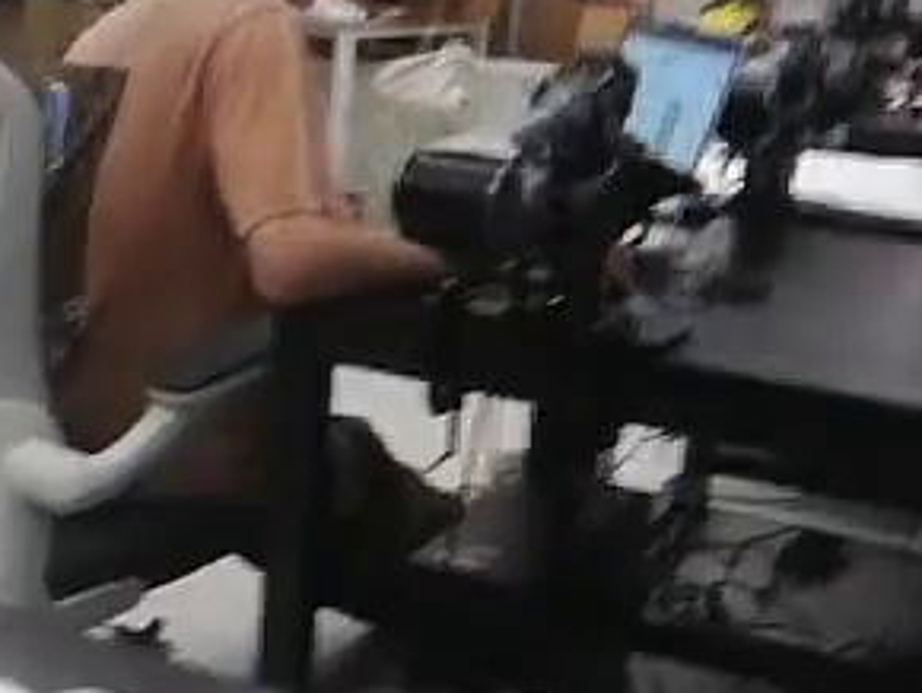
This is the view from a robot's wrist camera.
Edge to edge, the sleeve spans 0.4 ft.
The distance between the lens and the sleeve is 5.1 ft.
